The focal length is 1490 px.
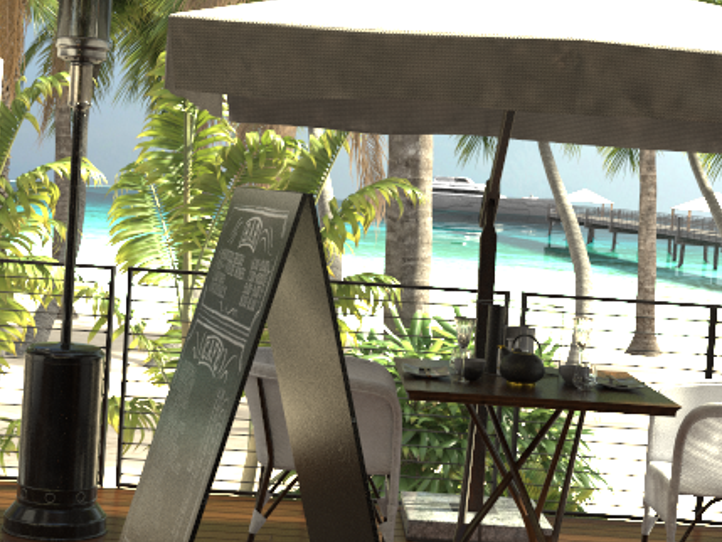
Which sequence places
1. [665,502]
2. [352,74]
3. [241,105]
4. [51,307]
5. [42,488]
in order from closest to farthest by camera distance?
[352,74] → [665,502] → [42,488] → [241,105] → [51,307]

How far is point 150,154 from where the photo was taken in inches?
505

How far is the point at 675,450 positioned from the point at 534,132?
1935 mm

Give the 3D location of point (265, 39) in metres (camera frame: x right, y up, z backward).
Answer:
(-0.28, 0.66, -4.26)

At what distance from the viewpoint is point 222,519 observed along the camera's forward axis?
620 cm

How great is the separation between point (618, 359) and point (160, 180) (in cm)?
2553

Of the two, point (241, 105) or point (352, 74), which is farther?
point (241, 105)

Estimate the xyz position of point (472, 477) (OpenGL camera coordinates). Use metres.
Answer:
(0.46, -0.86, -6.28)

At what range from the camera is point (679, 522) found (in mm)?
6706

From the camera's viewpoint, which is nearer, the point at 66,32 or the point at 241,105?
the point at 66,32

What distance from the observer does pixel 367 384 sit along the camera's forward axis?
16.9 ft

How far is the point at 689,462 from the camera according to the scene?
207 inches

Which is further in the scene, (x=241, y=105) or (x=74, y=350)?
(x=241, y=105)

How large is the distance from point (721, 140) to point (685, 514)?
1093 centimetres

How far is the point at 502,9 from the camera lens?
15.3ft

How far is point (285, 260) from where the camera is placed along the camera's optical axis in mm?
3577

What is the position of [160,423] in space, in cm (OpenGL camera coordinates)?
(-57, -43, -426)

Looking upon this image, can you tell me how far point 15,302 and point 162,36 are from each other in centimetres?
2183

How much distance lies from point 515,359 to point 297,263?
164cm

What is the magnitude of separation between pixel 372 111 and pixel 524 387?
6.20 ft

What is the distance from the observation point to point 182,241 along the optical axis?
41.1 feet

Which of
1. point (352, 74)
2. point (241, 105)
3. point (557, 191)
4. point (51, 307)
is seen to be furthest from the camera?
point (557, 191)

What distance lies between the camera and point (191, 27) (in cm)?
426
